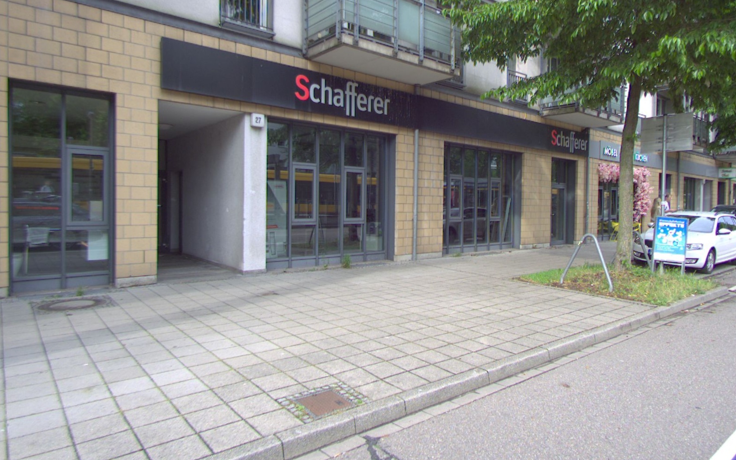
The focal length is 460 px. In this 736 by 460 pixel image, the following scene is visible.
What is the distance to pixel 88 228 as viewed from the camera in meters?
7.61

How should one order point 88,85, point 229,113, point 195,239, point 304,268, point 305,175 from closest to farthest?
point 88,85, point 229,113, point 304,268, point 195,239, point 305,175

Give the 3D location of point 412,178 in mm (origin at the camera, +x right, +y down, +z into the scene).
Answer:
(1093, -1209, 11275)

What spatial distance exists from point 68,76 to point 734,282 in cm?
1311

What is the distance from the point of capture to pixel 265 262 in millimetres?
9190

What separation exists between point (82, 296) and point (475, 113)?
31.7ft

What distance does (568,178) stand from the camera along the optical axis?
16.6 m

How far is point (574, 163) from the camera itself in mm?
16463

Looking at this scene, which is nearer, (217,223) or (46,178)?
(46,178)

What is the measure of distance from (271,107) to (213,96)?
42.7 inches

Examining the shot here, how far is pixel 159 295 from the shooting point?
6.99 m

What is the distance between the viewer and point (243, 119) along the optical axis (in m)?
8.82

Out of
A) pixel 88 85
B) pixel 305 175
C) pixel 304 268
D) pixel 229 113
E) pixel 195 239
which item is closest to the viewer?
pixel 88 85

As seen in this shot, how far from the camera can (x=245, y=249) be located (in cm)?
894

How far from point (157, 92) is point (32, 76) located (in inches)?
64.3

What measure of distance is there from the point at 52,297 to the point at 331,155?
14.0m

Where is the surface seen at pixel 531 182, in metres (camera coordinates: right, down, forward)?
(5.22, -1.46, 14.44)

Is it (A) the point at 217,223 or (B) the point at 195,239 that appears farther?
(B) the point at 195,239

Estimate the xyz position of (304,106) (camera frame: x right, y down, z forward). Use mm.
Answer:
(-1256, -2399, 9287)

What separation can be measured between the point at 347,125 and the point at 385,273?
322 centimetres

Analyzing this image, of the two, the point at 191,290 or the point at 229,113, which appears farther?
the point at 229,113

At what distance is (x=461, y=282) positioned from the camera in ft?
27.8

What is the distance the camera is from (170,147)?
12639 millimetres
